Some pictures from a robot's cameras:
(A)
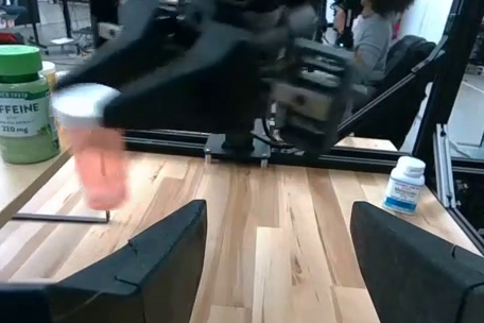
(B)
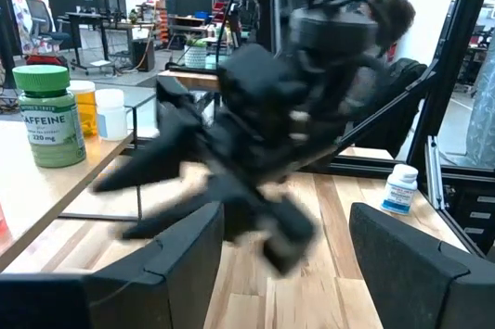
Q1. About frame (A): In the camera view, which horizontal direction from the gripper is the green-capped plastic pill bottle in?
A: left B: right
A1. A

